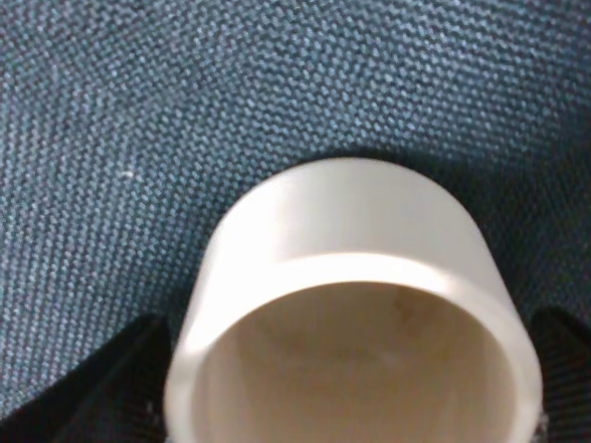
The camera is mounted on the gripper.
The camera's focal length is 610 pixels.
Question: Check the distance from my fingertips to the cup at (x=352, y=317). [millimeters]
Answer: roughly 8 mm

